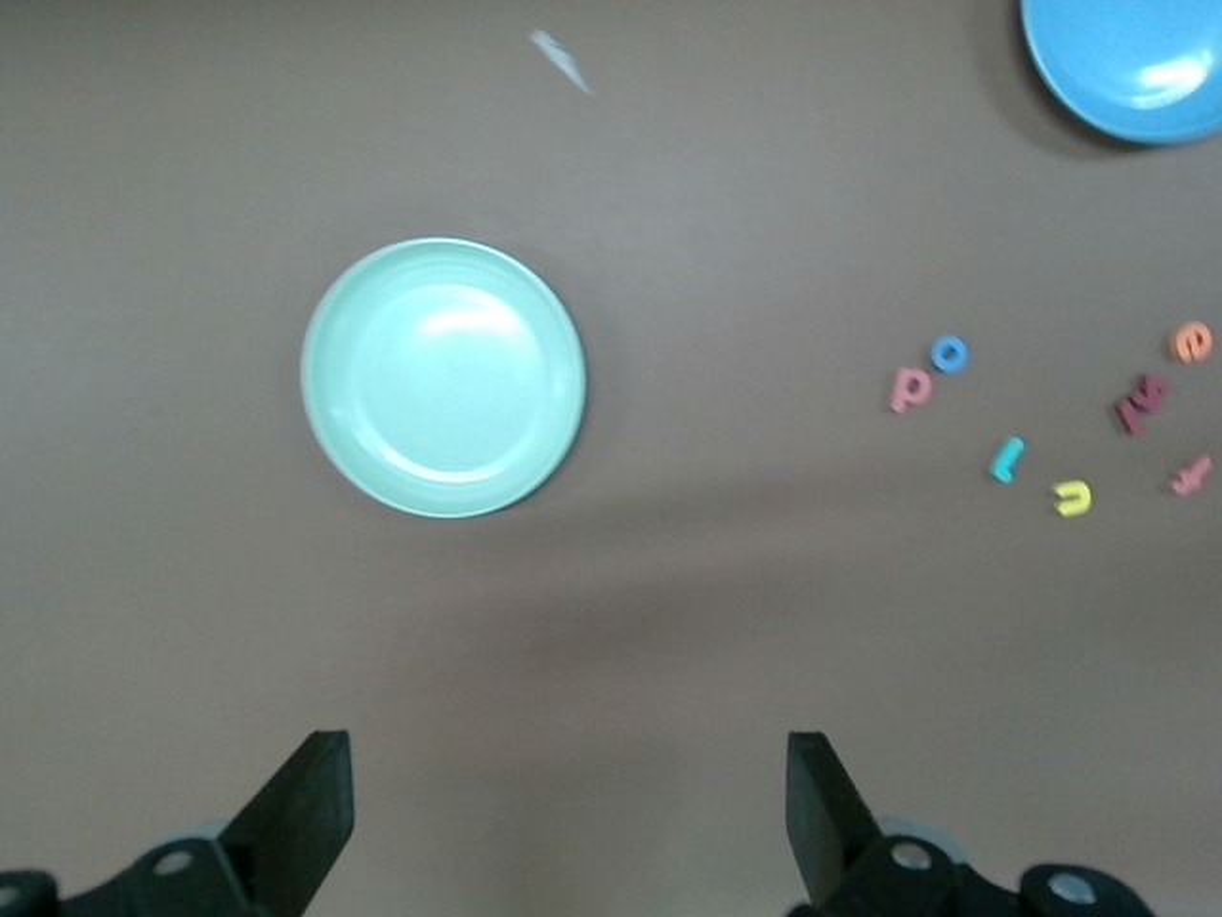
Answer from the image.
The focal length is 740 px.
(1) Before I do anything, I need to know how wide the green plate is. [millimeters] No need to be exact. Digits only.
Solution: 200
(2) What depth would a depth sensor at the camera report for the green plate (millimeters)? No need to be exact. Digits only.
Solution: 540
